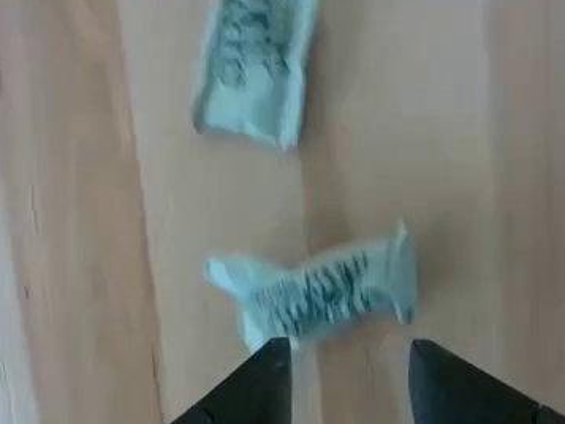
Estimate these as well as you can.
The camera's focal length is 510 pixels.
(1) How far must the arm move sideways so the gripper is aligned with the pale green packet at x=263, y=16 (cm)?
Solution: left by 2.0 centimetres
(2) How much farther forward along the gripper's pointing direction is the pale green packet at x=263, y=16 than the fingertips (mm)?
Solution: 36 millimetres
